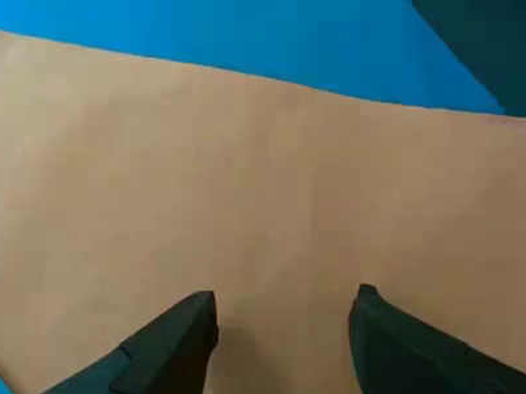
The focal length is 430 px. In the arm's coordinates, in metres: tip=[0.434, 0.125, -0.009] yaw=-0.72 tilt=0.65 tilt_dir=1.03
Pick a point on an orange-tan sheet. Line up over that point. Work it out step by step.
Orange-tan sheet: at (207, 183)
Spot straight below the gripper: (278, 316)
Error right in the image ≈ -0.021 m
Error up in the image ≈ 0.040 m
Image right, in the arm's axes = (cos(yaw), sin(yaw)) = (cos(-0.72), sin(-0.72)) = (0.752, -0.659)
Image up, in the arm's axes = (-sin(yaw), cos(yaw)) = (0.659, 0.752)
Move = error right * image right + error up * image up = -0.021 * (0.752, -0.659) + 0.040 * (0.659, 0.752) = (0.011, 0.044) m
New position = tip + move = (0.434, 0.125) + (0.011, 0.044) = (0.445, 0.169) m
Distance to move = sqrt(0.011^2 + 0.044^2) = 0.045 m
Already lined up (within 0.02 m)? 0.045 >= 0.02, so no
